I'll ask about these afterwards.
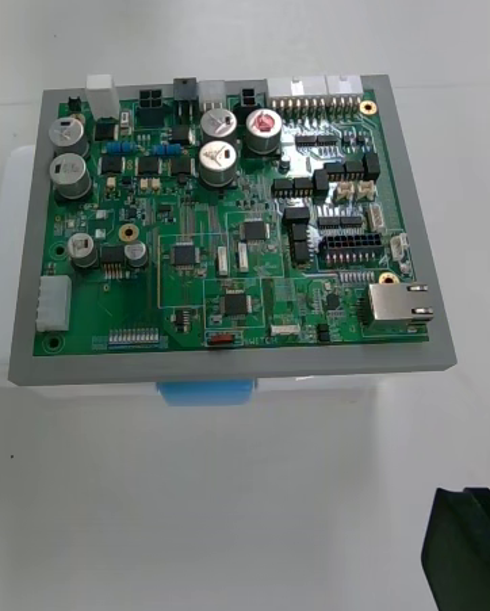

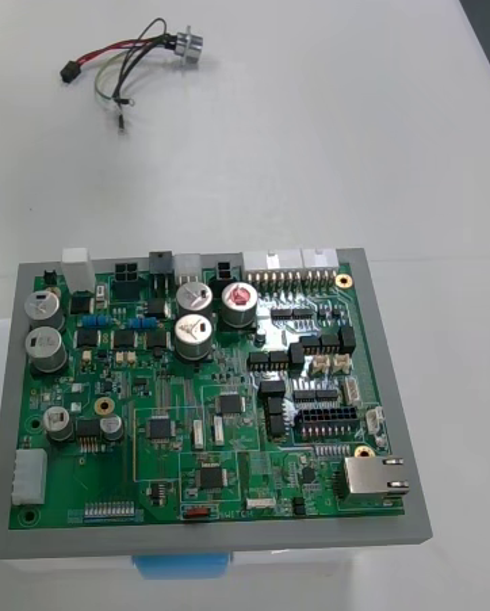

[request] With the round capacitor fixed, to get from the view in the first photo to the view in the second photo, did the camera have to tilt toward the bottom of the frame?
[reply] no
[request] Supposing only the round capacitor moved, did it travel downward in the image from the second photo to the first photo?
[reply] no
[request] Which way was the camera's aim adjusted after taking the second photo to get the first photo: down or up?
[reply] down
